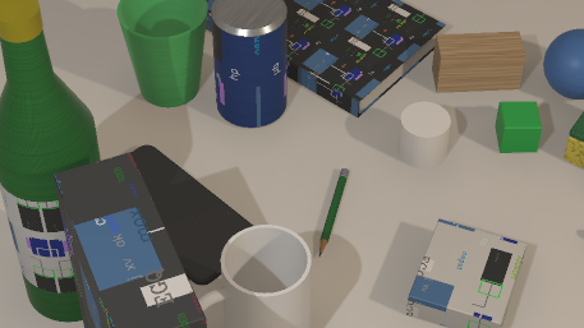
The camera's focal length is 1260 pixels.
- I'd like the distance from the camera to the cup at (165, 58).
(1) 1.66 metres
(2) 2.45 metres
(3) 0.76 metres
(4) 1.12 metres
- (4)
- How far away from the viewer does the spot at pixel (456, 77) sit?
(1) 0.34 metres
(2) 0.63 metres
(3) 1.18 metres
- (3)
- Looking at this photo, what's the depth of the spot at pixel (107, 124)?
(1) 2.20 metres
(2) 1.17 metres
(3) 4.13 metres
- (2)
